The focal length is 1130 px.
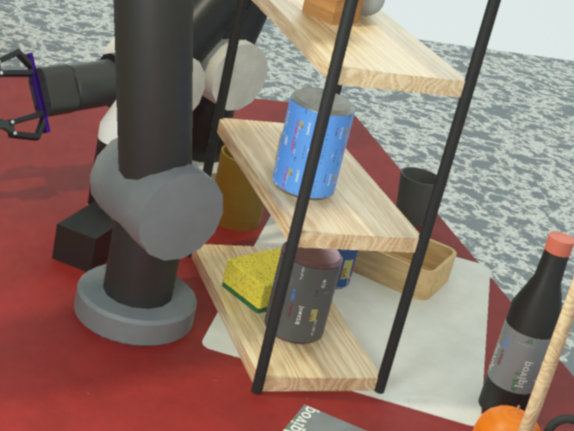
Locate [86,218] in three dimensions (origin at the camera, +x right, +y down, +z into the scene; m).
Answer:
(-0.260, 0.004, 1.469)

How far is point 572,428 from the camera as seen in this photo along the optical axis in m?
1.357

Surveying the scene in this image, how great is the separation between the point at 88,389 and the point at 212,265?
322 millimetres

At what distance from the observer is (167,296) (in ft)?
4.394

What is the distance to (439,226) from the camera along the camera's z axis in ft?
5.992

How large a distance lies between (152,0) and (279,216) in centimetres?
27.2

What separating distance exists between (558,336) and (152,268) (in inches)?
20.28

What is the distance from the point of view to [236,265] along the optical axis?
4.661 ft

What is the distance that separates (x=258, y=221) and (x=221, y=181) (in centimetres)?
8.5

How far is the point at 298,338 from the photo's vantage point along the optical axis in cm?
135.1

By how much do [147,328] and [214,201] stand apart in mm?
166

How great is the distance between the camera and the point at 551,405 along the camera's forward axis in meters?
1.395

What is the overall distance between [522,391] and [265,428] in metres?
0.315

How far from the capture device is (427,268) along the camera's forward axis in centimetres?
166.3

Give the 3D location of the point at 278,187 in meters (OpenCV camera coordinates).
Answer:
(-0.009, -0.032, 1.288)

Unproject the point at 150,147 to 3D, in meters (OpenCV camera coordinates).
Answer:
(-0.148, -0.073, 1.229)

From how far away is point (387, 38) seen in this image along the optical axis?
1269 millimetres

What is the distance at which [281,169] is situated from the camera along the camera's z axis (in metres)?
1.281
